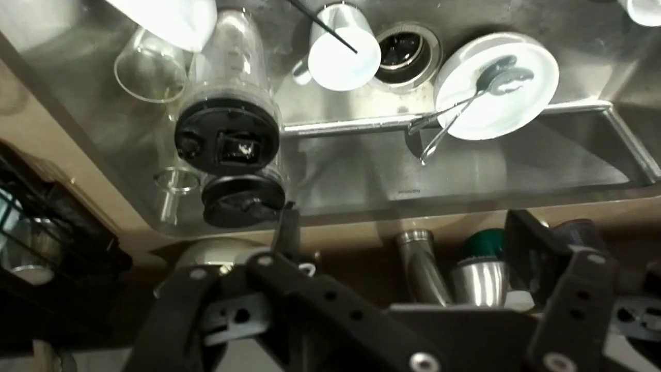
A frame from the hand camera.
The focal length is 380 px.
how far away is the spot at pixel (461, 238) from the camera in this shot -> 59.4 cm
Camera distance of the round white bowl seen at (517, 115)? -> 56.7 cm
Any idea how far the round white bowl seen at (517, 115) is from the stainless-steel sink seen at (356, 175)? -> 25.7 cm
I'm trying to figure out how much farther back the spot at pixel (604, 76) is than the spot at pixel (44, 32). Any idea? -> 17.8 cm
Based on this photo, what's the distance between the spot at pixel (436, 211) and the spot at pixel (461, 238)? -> 7.6 cm
